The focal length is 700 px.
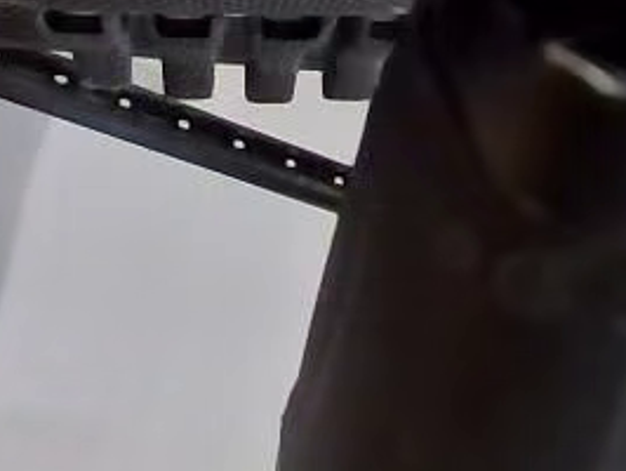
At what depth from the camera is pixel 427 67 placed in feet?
0.185

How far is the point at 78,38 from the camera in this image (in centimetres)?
9.8

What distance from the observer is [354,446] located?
0.064m

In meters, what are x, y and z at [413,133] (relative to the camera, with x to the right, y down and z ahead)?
(0.008, -0.008, 0.057)

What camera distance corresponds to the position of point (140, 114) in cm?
56.1

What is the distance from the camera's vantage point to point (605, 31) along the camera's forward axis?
0.051m

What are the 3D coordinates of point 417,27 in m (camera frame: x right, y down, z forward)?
(0.009, -0.017, 0.058)

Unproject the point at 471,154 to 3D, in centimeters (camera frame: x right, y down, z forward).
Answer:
(1.2, -0.6, 5.4)

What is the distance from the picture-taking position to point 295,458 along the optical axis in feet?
0.234

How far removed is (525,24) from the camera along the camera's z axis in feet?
0.165

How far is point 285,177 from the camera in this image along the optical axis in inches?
24.40

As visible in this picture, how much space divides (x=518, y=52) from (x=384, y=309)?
2.3 centimetres

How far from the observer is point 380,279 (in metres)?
0.061
